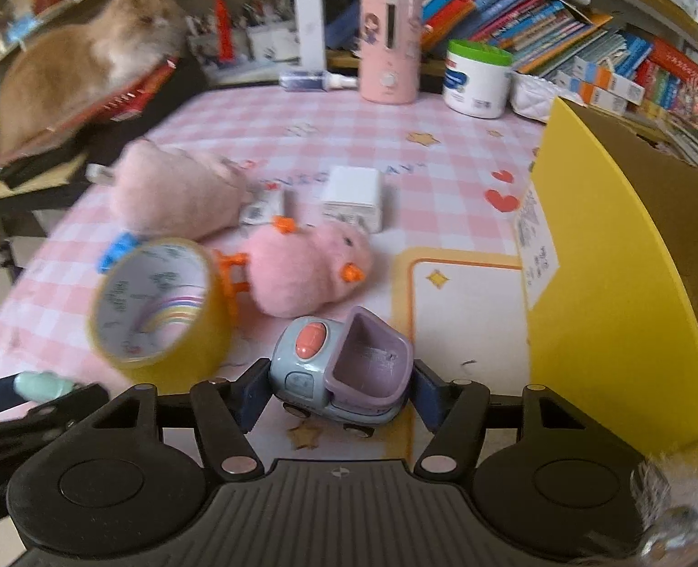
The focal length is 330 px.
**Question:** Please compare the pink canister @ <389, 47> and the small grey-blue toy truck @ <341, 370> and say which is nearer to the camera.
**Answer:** small grey-blue toy truck

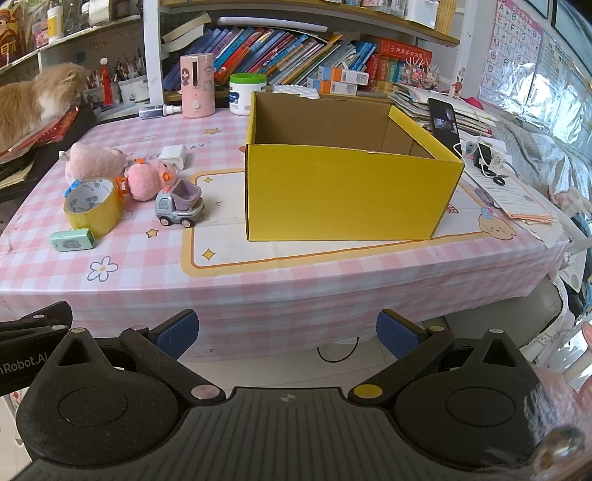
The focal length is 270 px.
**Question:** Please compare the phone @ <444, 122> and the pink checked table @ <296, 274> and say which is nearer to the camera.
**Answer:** pink checked table

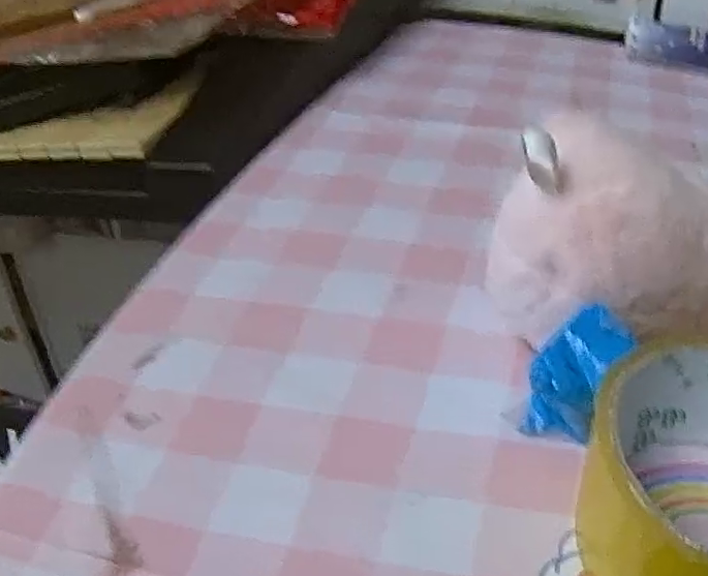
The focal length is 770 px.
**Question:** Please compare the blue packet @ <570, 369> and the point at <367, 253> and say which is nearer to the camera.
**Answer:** blue packet @ <570, 369>

